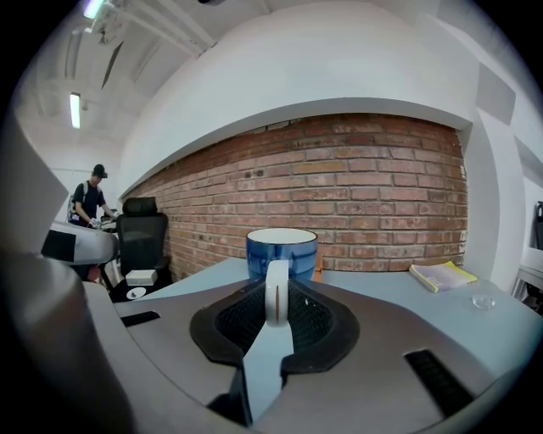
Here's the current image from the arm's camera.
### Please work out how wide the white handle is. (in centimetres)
Best guess: 1.7 cm.

